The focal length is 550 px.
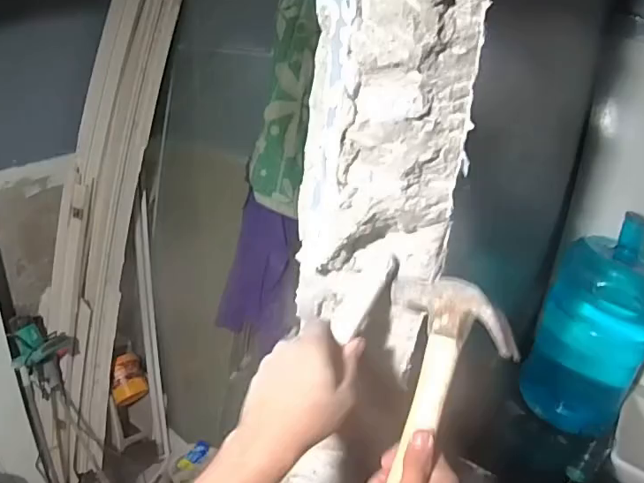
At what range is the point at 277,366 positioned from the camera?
41.9 cm

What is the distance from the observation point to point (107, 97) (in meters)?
1.736

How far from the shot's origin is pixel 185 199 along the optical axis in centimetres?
213.9

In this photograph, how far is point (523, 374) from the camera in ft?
3.622

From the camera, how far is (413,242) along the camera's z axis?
510mm

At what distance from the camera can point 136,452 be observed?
2.185 meters

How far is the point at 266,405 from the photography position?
0.399m

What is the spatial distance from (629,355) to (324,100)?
0.891m

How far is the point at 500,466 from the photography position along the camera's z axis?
1061 millimetres

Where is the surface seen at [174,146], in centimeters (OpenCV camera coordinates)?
(-59.0, -40.3, 214.3)

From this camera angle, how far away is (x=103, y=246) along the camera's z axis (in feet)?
5.990

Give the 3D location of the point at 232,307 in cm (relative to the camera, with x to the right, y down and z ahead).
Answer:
(-27.4, 20.1, 164.8)

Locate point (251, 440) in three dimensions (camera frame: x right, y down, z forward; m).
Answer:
(-0.051, 0.144, 0.374)
